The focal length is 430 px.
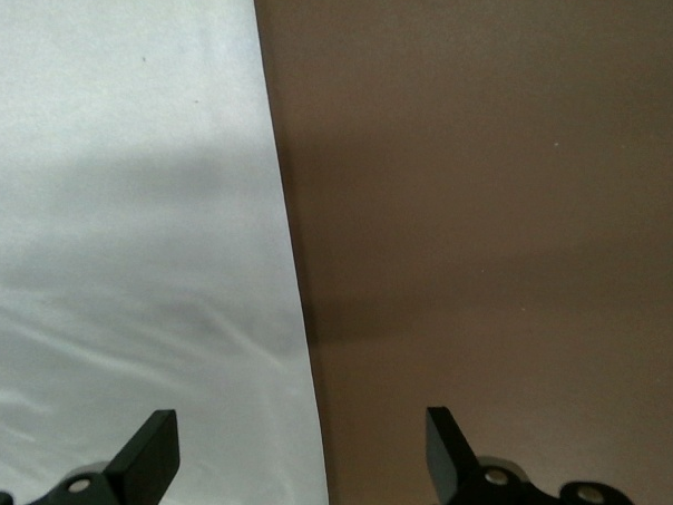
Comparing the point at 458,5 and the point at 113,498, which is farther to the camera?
the point at 458,5

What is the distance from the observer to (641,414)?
282mm

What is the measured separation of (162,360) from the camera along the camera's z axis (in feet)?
0.931

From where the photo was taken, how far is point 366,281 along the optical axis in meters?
0.260

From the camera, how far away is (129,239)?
25.7 centimetres

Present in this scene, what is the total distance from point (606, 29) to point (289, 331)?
0.234 m

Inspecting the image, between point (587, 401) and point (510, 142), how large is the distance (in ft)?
0.590

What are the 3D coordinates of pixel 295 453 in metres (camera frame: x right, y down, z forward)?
(-0.029, 0.143, 0.304)

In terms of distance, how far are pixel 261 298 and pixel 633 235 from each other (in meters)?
0.218

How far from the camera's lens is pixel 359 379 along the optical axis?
0.284m

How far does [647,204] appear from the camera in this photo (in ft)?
0.777

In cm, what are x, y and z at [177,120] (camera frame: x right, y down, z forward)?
(-8.6, -7.1, 23.3)

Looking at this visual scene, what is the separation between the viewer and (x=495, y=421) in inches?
11.42

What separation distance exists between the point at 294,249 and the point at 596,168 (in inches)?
6.75

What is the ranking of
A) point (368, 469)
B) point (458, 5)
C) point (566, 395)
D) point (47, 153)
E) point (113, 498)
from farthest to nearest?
point (368, 469) > point (566, 395) > point (47, 153) > point (458, 5) > point (113, 498)

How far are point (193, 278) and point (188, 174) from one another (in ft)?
0.208

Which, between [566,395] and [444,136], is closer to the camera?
[444,136]

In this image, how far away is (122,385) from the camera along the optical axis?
0.958 feet

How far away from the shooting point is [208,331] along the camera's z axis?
27.5cm

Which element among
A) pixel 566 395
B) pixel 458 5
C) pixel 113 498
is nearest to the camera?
pixel 113 498

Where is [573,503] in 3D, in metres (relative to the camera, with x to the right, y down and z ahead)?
(0.052, 0.055, 0.093)

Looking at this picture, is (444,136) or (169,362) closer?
(444,136)

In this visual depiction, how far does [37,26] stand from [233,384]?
232 millimetres
